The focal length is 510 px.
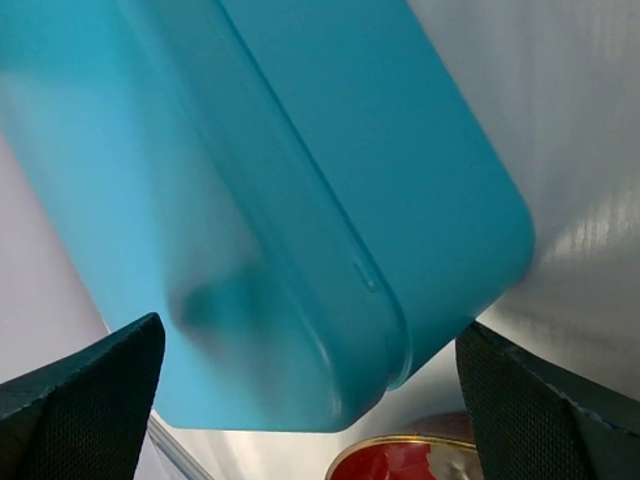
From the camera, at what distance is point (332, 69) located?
114 mm

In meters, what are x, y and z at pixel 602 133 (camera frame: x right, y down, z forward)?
(0.061, -0.023, 0.109)

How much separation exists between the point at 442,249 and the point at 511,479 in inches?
1.98

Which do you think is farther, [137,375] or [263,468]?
[263,468]

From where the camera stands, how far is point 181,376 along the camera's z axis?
0.575 feet

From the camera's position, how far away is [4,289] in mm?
560

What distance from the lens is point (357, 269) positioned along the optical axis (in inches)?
4.11

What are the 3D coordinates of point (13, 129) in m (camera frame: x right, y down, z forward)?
(-0.130, -0.047, 0.216)

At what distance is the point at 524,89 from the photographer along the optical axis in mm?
118

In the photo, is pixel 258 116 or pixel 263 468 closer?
pixel 258 116

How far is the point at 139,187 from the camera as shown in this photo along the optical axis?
135 millimetres

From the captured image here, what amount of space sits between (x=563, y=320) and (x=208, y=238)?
96mm

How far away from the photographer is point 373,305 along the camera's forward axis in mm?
105

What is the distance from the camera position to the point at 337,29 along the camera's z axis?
11.7cm

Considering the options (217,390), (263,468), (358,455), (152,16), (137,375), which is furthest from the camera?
(263,468)

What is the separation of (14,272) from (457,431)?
0.559 metres

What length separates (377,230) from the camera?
108mm

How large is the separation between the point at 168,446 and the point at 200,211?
626 mm

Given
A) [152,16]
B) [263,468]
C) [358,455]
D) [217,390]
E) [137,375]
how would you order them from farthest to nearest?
[263,468] > [358,455] > [217,390] > [137,375] > [152,16]

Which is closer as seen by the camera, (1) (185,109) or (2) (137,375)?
(1) (185,109)

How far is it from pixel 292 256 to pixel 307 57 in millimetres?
44

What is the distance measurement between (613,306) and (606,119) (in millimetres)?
46

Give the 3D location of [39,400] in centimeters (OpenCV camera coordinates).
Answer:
(-4.6, 2.6, 8.1)
